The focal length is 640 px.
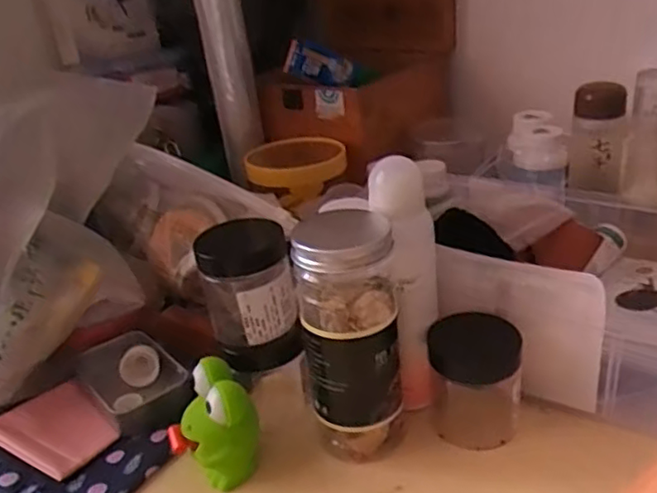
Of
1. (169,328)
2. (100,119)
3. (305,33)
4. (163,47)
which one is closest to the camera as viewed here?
(100,119)

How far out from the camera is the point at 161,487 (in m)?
0.401

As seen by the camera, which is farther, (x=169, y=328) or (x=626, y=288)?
(x=169, y=328)

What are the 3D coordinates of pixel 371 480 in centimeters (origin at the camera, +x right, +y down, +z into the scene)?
(2.7, 14.4, 39.4)

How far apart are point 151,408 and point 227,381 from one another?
0.328 ft

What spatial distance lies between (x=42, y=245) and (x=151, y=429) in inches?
7.34

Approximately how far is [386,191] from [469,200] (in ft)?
0.575

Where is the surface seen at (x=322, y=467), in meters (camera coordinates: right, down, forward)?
(-0.004, 0.142, 0.411)

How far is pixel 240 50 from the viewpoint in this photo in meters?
0.690

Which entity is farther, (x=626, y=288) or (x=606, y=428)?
(x=626, y=288)

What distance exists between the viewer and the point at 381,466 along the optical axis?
401mm

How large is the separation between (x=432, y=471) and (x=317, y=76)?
1.414 feet

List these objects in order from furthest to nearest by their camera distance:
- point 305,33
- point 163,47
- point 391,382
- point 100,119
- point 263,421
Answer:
point 305,33 → point 163,47 → point 100,119 → point 263,421 → point 391,382

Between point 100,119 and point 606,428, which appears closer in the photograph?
point 606,428

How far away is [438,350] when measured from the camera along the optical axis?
1.305ft

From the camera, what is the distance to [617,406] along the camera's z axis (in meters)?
0.406

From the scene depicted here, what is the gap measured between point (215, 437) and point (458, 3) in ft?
1.942

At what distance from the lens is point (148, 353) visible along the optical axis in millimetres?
502

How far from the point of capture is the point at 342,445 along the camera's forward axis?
0.416 m

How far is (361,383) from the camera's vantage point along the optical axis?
37.8cm

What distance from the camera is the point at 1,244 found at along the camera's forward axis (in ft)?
1.488

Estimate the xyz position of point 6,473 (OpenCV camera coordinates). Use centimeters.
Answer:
(-20.5, 14.4, 40.8)

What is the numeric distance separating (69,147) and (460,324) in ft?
1.077
